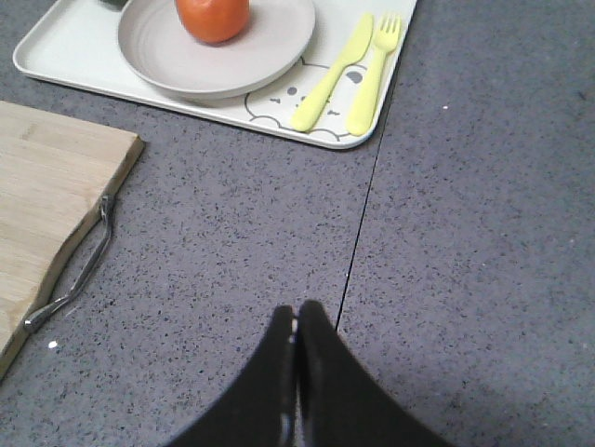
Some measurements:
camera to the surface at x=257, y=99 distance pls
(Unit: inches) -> 17.3 in
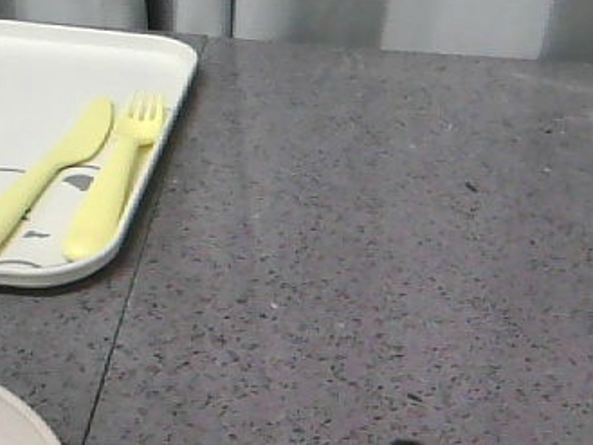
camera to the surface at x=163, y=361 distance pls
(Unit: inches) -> 14.5 in
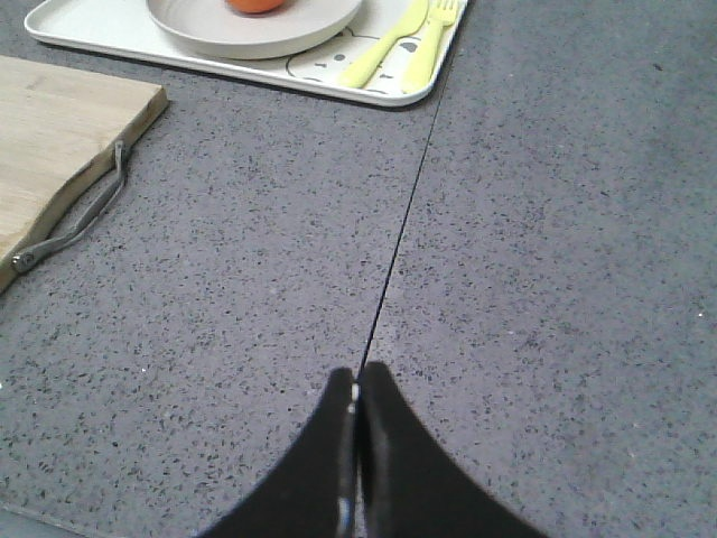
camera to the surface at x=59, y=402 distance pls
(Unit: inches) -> 11.0 in
